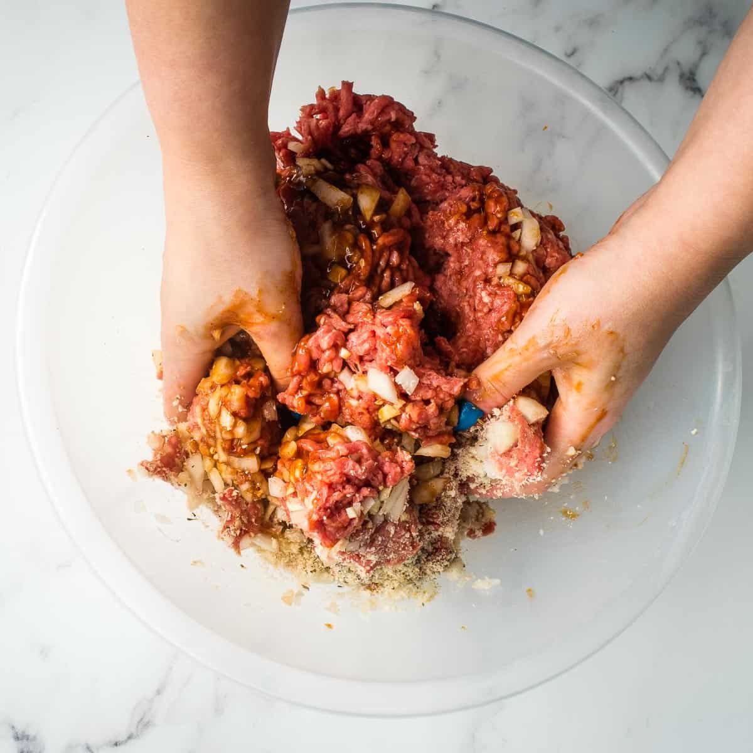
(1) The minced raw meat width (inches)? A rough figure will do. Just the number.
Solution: 9
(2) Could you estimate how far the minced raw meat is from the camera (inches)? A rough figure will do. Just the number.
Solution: 21
